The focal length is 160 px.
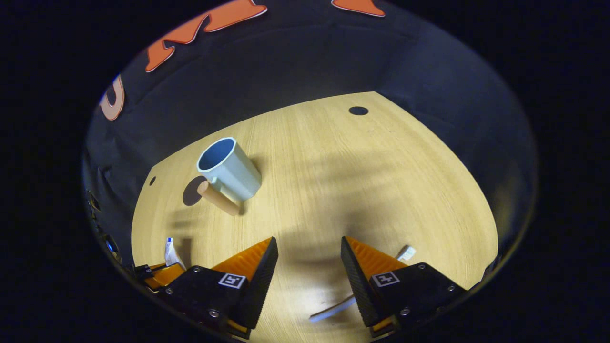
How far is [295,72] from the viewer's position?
0.34 metres

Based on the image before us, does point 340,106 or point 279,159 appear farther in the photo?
point 340,106

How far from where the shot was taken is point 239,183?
22.9 centimetres

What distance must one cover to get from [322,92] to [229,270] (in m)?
0.53

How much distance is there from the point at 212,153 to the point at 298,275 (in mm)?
253

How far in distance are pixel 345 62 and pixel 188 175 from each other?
59.4cm

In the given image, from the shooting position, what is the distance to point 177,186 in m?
0.33

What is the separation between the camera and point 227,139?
218 millimetres

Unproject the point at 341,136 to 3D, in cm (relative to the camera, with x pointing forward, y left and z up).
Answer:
(30.1, -7.5, 9.0)

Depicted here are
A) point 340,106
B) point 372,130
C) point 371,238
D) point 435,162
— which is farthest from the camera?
point 340,106

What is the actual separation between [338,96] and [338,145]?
276mm

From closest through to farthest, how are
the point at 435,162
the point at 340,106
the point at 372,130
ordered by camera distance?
the point at 435,162, the point at 372,130, the point at 340,106

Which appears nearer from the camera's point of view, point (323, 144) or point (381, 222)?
point (381, 222)

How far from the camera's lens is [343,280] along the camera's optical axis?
0.473ft

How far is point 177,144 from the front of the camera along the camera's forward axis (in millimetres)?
442

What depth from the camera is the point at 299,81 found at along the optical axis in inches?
14.78

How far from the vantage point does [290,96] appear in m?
0.42

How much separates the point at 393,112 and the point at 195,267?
48.2 cm

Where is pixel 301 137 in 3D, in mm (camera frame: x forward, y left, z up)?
(326, 8, 93)

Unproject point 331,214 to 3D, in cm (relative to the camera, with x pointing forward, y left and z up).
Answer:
(20.7, -3.7, -6.2)

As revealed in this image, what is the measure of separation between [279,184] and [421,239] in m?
0.25

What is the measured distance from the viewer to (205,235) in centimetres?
22.2

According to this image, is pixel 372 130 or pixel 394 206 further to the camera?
pixel 372 130
